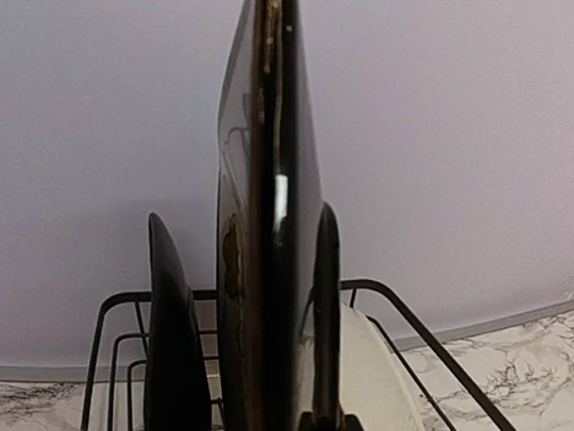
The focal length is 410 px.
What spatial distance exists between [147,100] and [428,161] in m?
0.278

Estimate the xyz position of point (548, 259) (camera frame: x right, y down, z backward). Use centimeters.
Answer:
(39.6, 6.7, -54.0)

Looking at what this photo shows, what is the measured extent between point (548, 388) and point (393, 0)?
45.8 cm

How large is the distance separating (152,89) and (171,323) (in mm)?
214

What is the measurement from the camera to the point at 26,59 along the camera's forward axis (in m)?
0.272

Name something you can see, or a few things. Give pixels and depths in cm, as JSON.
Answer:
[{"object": "black square plate", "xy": [269, 147], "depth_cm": 5.7}]

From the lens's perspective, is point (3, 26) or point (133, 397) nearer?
point (3, 26)

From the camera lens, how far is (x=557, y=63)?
40.7cm

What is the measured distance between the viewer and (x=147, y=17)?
0.289 meters

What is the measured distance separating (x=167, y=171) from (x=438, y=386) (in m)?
0.352

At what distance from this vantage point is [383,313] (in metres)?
0.470

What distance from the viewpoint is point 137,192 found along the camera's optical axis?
34.2 cm

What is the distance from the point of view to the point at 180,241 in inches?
14.59

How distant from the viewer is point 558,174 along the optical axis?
1.566 feet

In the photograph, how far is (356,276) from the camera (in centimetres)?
44.0

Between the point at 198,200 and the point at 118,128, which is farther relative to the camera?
the point at 198,200

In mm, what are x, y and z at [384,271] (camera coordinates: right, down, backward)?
(108, 63, -450)
